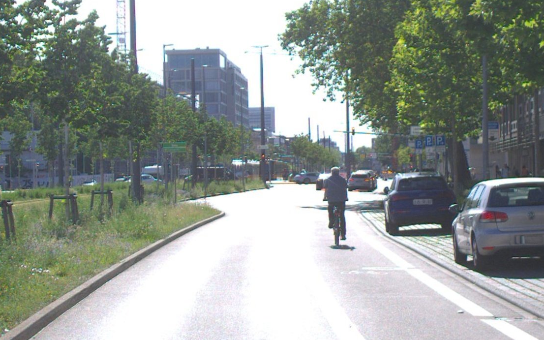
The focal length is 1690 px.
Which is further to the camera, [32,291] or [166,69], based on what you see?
[166,69]

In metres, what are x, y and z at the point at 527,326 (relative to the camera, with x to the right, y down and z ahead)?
(2.77, 1.68, 18.33)

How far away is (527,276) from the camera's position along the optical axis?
2595 centimetres

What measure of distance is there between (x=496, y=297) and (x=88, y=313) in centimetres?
620

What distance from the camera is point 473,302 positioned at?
21.5 metres

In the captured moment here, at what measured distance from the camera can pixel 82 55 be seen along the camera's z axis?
134 ft

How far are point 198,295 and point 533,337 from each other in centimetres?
586

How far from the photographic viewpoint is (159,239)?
121 ft

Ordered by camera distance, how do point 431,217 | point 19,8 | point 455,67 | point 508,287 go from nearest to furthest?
point 508,287, point 19,8, point 431,217, point 455,67

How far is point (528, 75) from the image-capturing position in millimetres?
41107

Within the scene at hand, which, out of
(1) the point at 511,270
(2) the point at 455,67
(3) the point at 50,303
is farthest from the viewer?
(2) the point at 455,67

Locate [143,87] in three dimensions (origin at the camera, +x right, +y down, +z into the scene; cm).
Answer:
(-385, -246, 5060)

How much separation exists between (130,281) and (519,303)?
19.9 feet

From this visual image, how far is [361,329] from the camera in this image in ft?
57.7

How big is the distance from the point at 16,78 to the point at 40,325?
14.7m

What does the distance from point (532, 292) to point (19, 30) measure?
11125 mm

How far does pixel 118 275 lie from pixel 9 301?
21.4ft

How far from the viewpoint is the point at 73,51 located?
40.7 m

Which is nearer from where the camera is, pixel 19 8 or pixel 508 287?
pixel 508 287

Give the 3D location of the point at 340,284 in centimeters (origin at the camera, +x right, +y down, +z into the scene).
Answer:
(100, 166, 2459)

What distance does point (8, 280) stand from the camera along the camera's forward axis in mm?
18963

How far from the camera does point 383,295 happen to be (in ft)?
73.7

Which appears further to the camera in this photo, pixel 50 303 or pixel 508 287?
pixel 508 287
